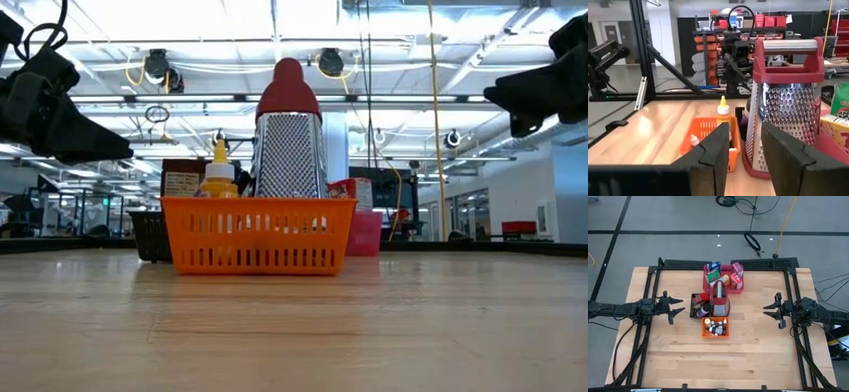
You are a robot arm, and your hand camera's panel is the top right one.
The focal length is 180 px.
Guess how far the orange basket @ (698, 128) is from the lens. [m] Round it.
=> 0.45 meters
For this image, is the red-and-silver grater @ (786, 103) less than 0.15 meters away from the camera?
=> no
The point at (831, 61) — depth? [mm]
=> 2232 millimeters
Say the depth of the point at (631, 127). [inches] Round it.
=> 22 inches
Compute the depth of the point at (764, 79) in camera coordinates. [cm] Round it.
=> 28 centimeters
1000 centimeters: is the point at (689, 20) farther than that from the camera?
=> no
